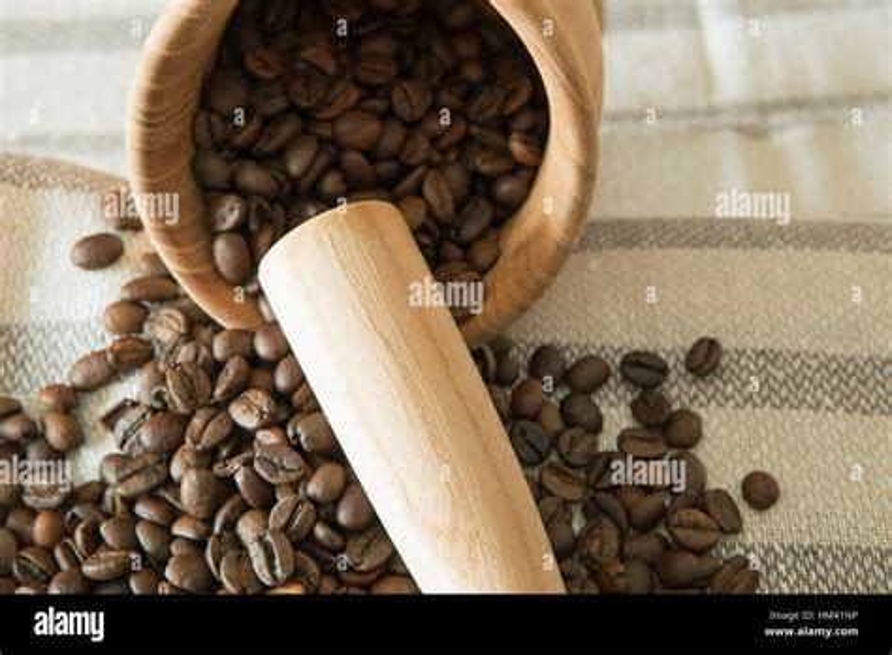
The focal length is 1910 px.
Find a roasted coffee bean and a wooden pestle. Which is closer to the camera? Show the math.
Roasted coffee bean: pixel (149, 288), depth ≈ 39.0 cm
Wooden pestle: pixel (407, 401), depth ≈ 33.2 cm
Comparison: 33.2 < 39.0
Closer to the camera: wooden pestle
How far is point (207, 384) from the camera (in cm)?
36.9
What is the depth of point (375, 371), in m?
0.335
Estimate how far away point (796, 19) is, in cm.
47.5
